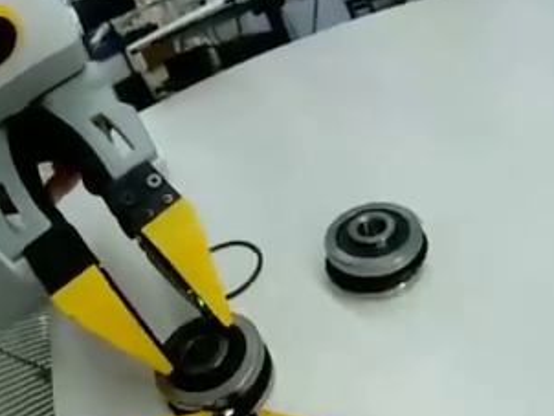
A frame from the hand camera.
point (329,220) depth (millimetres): 201
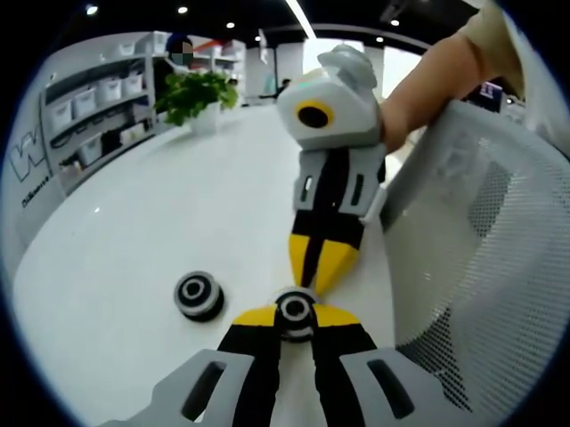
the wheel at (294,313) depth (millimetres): 125
